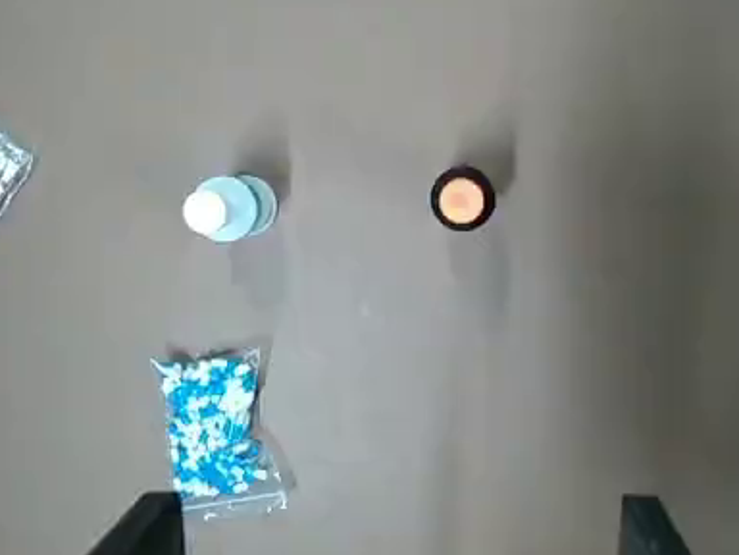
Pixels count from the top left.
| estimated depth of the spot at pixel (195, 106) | 597 mm |
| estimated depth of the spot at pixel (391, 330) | 596 mm |
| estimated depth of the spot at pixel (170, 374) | 617 mm |
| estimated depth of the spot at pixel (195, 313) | 618 mm |
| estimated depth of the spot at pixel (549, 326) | 576 mm |
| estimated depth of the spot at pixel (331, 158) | 586 mm |
